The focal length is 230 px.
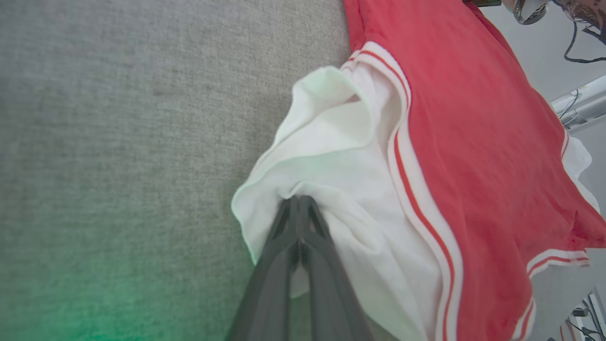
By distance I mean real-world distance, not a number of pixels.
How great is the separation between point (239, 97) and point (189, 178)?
0.034 metres

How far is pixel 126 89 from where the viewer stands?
71mm

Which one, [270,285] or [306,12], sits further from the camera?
[306,12]

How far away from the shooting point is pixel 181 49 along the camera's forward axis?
8.1cm

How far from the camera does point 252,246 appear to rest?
77 millimetres

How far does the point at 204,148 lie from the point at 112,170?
26 millimetres

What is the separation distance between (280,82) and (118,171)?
6.4 centimetres

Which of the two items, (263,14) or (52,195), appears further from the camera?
(263,14)

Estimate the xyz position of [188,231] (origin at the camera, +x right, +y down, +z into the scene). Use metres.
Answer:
(-0.036, 0.021, 0.072)

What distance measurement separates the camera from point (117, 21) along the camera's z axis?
0.075 meters

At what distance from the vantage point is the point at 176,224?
0.071 metres

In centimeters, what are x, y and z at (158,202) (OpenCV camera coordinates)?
(-4.4, 1.2, 7.0)

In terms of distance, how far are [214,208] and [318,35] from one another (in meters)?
0.092

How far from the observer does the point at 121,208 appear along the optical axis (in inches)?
2.57

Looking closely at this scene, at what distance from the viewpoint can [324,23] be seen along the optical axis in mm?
114

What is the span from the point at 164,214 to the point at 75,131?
0.112 ft

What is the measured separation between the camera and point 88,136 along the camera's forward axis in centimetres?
6.5

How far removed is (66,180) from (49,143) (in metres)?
0.011

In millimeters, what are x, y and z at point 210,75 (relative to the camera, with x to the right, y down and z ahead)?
(-34, -32, 84)

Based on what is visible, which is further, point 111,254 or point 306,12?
point 306,12

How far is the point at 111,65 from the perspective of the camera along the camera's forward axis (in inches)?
2.79
